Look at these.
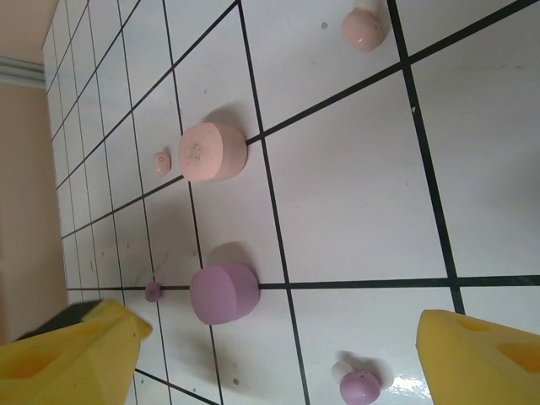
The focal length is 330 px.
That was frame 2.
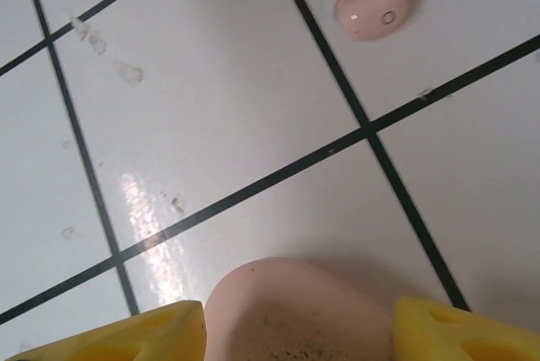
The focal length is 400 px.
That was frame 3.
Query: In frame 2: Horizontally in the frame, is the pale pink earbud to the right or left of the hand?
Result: right
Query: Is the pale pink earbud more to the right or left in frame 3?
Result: right
